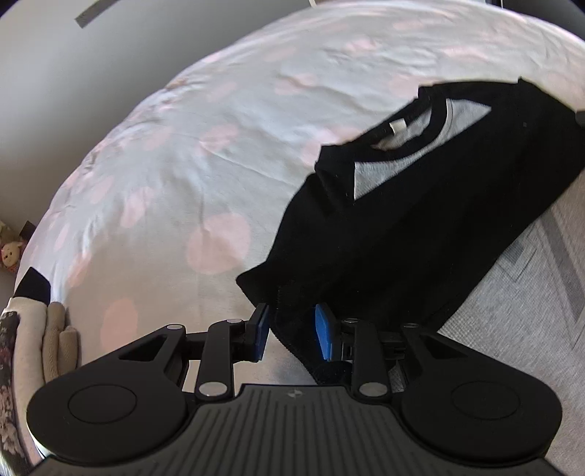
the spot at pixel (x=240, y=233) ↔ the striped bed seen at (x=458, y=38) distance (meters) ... No striped bed in view
nearer to lens (the spot at pixel (x=212, y=243) / the bed seen at (x=219, y=146)) ... spot at pixel (x=212, y=243)
the spot at pixel (x=94, y=229) / the spot at pixel (x=118, y=153) distance (meters) ... 0.24
the spot at pixel (x=236, y=316) camera distance (meters) ... 0.20
